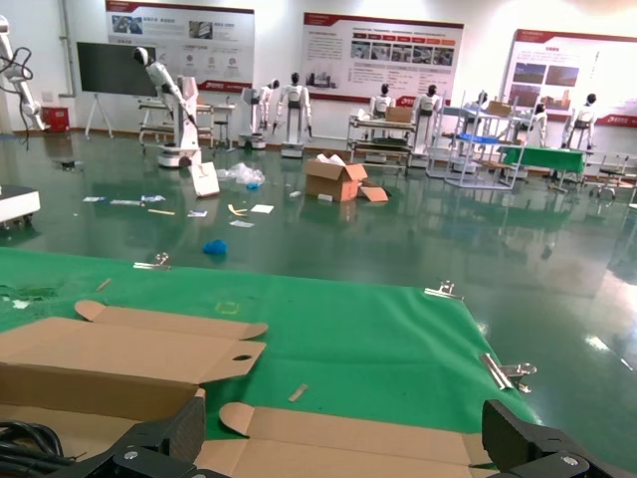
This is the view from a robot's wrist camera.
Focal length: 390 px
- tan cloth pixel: no tan cloth in view
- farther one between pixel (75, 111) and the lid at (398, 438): pixel (75, 111)
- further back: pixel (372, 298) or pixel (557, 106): pixel (557, 106)
